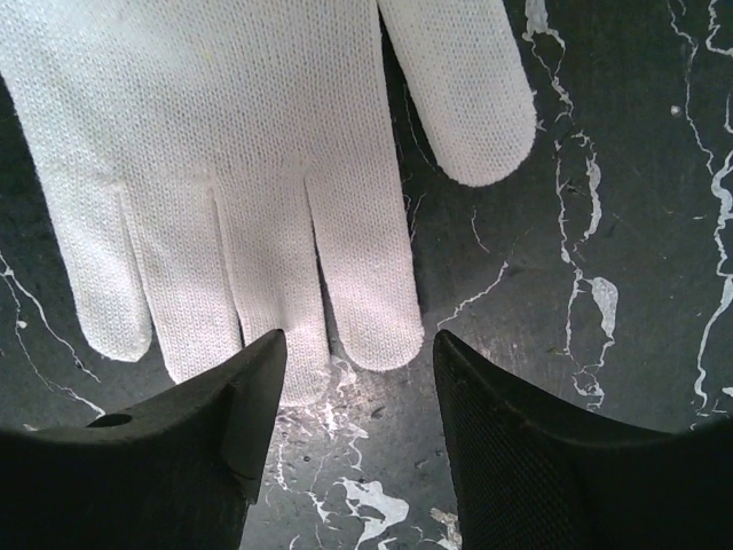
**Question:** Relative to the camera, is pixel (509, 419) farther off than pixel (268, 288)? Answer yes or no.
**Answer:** No

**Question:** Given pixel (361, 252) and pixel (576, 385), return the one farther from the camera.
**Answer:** Pixel (576, 385)

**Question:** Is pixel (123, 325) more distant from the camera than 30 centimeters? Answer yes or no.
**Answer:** No

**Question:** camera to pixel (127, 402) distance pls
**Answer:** 17.1 centimeters

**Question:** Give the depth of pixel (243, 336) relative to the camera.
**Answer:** 15.8 centimeters

